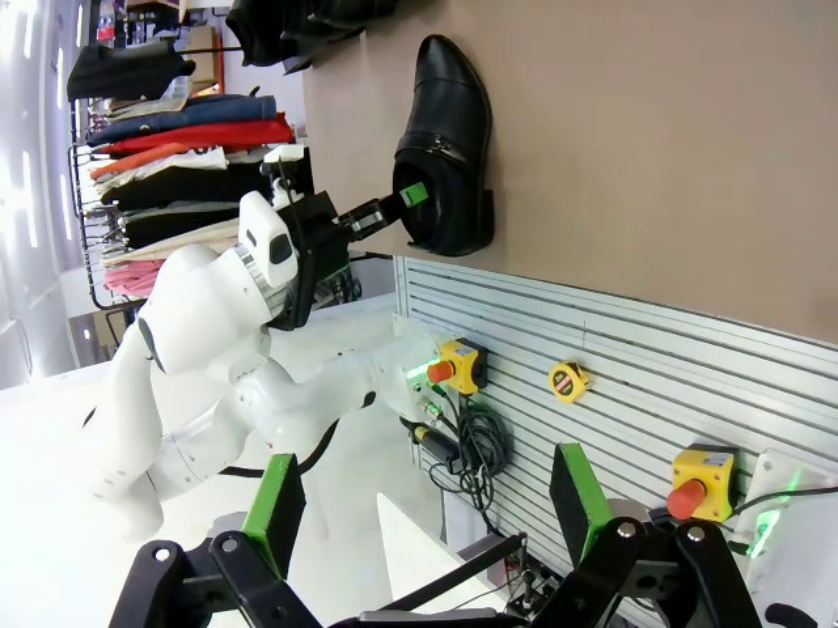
**Question:** What is the distance between the camera and the yellow tape measure?
**Answer:** 26.8 inches.

**Question:** Any idea how wide the shoe at pixel <443, 144> is?
**Answer:** 4.0 inches.

**Question:** What distance separates the red button at pixel <685, 500> from the camera?
**Answer:** 17.7 inches.

**Question:** How far away from the viewer does the shoe at pixel <443, 144> sit?
**Answer:** 19.9 inches.

